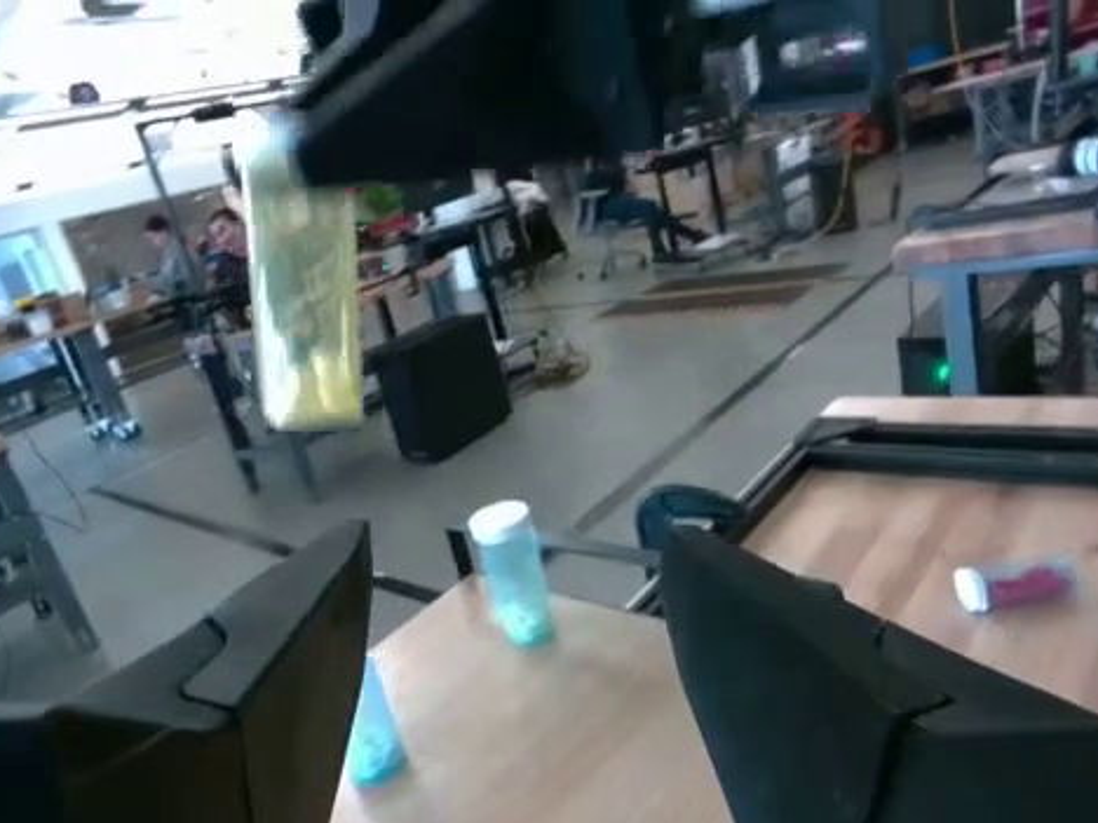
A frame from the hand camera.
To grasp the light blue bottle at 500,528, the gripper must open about 2.7 centimetres.
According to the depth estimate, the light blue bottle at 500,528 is 32.8 centimetres from the camera.
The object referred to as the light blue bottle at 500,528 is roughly 6.6 centimetres long.
